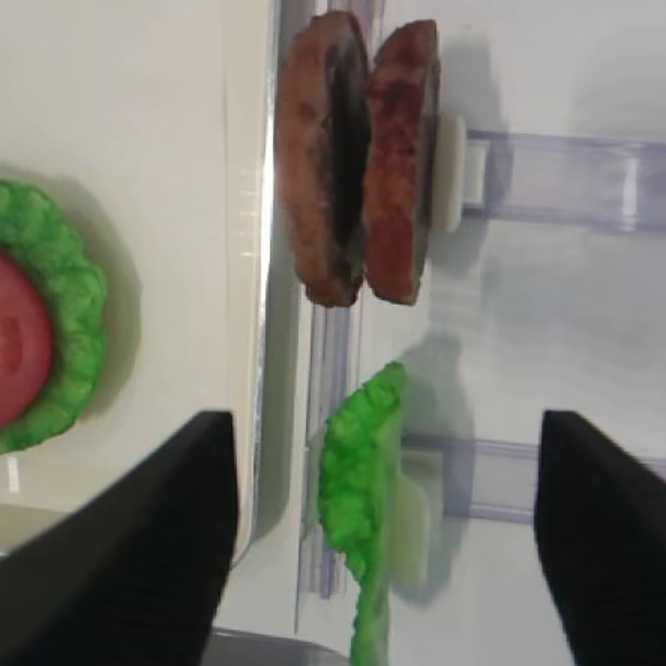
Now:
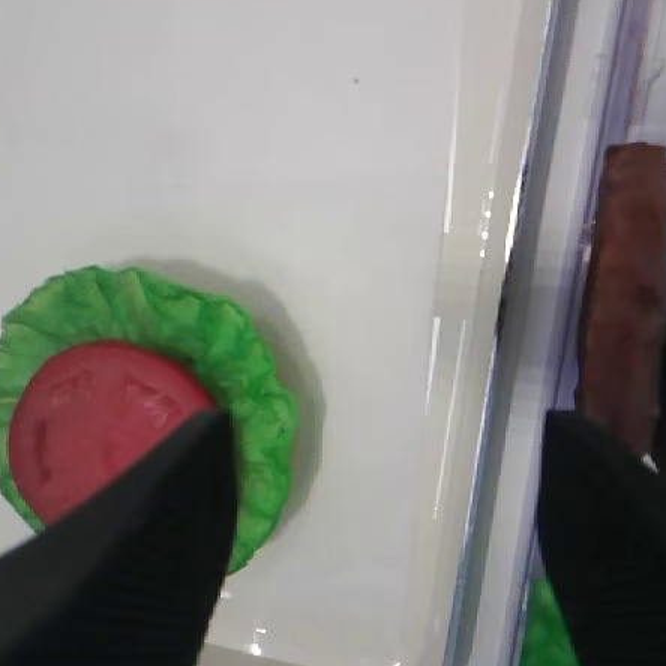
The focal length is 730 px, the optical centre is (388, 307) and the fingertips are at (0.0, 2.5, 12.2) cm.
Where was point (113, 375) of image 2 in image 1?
out of view
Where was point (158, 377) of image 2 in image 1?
out of view
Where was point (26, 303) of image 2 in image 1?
out of view
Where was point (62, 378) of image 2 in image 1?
out of view
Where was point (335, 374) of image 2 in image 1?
[147, 256]
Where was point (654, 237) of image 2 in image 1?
[313, 68]
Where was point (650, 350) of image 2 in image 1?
[312, 155]
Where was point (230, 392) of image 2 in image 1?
[44, 272]
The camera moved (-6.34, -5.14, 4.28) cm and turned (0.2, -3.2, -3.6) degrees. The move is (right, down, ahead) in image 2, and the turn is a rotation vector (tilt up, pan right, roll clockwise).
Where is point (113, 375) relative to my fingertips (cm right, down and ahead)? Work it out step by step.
In image 1: out of view, so can't triangulate
Depth ~ 25.4 cm
Right of the camera = (x - centre x) * depth / focal length = (113 - 388) * 25.4 / 730 = -9.6 cm
Down from the camera = (y - centre y) * depth / focal length = (375 - 307) * 25.4 / 730 = 2.4 cm
Offset = (right, down, depth) - fingertips = (-9.6, 2.4, 25.4) - (0.0, 2.5, 12.2) = (-9.6, -0.1, 13.2) cm
Is that point where the fingertips would close? no
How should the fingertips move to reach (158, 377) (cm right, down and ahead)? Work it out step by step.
In image 1: out of view, so can't triangulate
Depth ~ 25.2 cm
Right of the camera = (x - centre x) * depth / focal length = (158 - 388) * 25.2 / 730 = -7.9 cm
Down from the camera = (y - centre y) * depth / focal length = (377 - 307) * 25.2 / 730 = 2.4 cm
Offset = (right, down, depth) - fingertips = (-7.9, 2.4, 25.2) - (0.0, 2.5, 12.2) = (-7.9, -0.1, 13.0) cm
Is that point where the fingertips would close? no
